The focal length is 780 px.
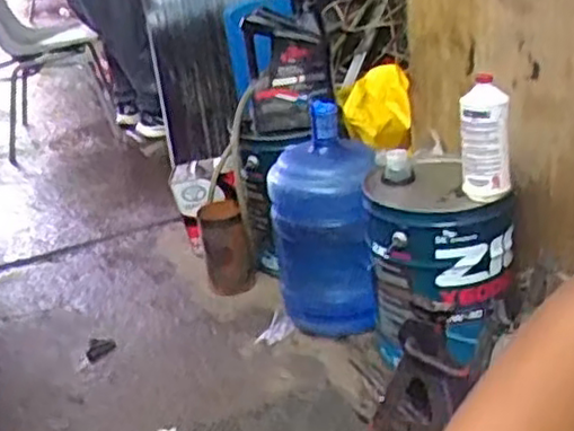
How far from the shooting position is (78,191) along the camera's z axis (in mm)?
2546

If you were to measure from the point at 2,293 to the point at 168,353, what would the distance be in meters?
0.626

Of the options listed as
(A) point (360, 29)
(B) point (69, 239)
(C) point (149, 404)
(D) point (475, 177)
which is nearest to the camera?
(D) point (475, 177)

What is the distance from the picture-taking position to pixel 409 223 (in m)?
1.375

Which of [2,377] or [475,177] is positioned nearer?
[475,177]

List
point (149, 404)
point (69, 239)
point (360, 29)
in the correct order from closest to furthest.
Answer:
point (149, 404) < point (360, 29) < point (69, 239)

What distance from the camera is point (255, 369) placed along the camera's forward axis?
1.665m

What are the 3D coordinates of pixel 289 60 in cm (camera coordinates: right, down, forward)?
(0.5, -35.9, 181.4)

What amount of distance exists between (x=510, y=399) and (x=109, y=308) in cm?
165.6

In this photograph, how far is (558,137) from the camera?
142.7 cm

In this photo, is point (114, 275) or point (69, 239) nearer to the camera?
point (114, 275)

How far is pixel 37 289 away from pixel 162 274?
336 mm

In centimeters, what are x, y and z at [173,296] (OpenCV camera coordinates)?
(-29.3, 20.8, 203.2)

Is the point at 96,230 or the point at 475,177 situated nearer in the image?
the point at 475,177

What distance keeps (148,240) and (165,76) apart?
481 mm

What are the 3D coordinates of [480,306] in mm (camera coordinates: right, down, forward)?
(353, 165, 1415)

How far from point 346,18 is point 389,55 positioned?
0.535ft

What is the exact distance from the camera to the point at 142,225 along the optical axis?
2.394 meters

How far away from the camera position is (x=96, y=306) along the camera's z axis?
6.532 feet

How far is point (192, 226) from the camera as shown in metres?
2.124

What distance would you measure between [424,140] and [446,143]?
5.0 centimetres

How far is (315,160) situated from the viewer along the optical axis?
160.8 cm

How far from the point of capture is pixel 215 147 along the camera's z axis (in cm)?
239.4
